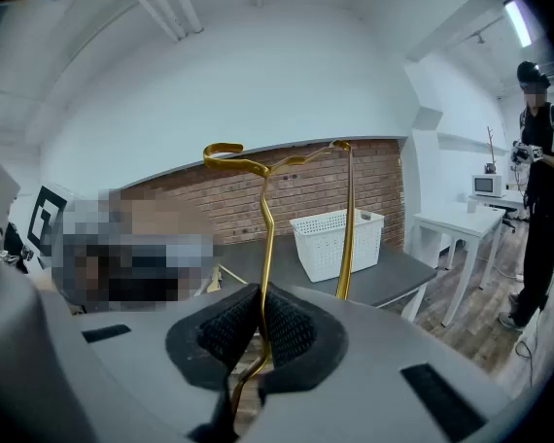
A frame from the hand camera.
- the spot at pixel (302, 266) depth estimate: 70.2 centimetres.
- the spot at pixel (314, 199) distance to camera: 114.1 centimetres.
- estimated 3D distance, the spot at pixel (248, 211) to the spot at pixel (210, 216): 31.4 centimetres.
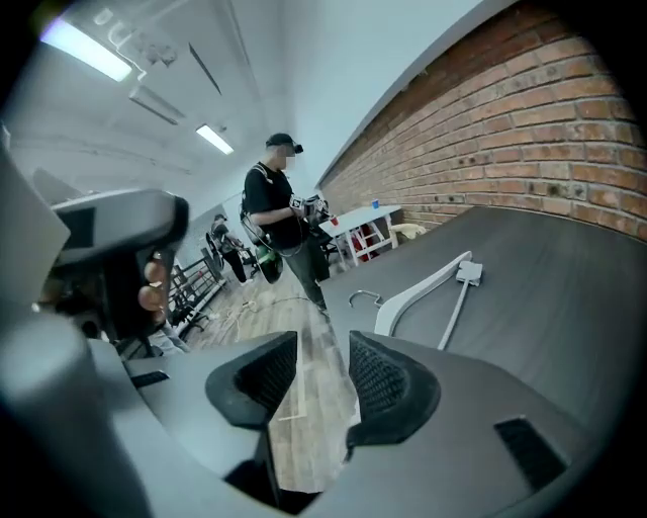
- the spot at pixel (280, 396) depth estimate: 7.6 centimetres.
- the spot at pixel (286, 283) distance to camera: 254.3 centimetres.
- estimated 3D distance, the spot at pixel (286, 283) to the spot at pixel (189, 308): 196.5 centimetres.
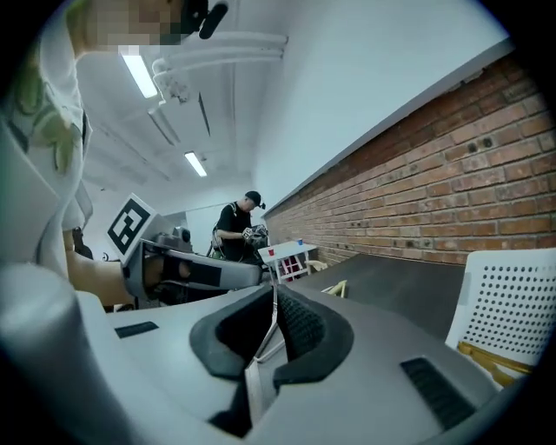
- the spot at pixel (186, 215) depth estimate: 389.6 centimetres.
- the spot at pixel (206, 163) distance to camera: 344.9 centimetres.
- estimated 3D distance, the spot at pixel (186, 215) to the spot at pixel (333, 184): 449.2 centimetres.
